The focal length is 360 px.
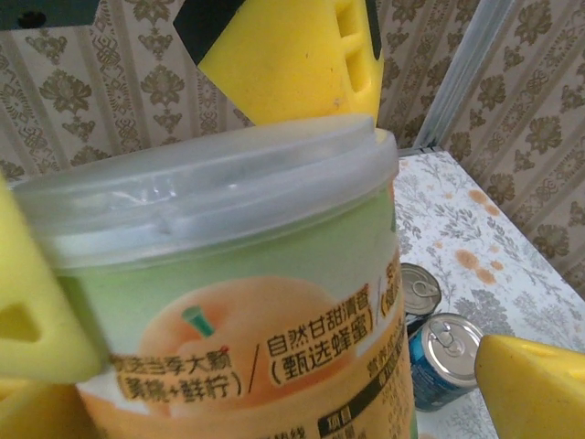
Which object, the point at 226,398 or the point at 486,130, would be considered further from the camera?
the point at 486,130

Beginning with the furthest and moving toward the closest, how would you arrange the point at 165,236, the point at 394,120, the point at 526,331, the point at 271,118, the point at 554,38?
the point at 394,120, the point at 554,38, the point at 526,331, the point at 271,118, the point at 165,236

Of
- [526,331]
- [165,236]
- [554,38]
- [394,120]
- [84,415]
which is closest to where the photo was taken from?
[165,236]

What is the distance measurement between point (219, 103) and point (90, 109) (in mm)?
209

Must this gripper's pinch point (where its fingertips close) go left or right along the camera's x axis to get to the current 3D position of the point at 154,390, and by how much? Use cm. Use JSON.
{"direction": "left", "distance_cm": 2.0}

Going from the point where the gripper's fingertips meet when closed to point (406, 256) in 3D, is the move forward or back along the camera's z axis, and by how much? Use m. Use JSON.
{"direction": "forward", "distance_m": 0.524}

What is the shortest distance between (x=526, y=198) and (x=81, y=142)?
82.6cm

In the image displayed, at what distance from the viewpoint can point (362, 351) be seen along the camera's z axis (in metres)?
0.058

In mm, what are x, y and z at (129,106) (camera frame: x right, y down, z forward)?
(-274, -186, 586)

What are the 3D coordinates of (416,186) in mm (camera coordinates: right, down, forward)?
(252, -69, 741)

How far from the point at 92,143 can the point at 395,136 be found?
0.650 m

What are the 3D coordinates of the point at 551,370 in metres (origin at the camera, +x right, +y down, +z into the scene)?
(0.051, 0.030, 0.069)

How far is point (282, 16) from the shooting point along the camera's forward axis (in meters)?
0.099

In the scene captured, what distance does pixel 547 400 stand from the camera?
6.9cm

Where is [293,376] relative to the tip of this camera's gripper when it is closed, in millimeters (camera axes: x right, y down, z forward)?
(-1, -13, -41)

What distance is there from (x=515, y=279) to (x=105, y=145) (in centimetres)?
75.5

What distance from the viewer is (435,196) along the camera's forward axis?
0.727 metres

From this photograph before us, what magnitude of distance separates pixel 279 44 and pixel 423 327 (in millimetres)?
388

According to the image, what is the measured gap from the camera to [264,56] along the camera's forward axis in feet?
0.354

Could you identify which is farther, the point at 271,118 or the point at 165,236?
the point at 271,118

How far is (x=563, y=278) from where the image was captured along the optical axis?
2.073ft

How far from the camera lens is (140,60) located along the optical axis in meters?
0.538

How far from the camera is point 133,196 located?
1.71 inches

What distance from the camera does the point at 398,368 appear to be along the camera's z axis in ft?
0.218

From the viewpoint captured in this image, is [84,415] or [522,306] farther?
[522,306]

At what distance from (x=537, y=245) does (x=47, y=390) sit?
0.804m

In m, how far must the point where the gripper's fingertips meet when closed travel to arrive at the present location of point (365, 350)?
0.039
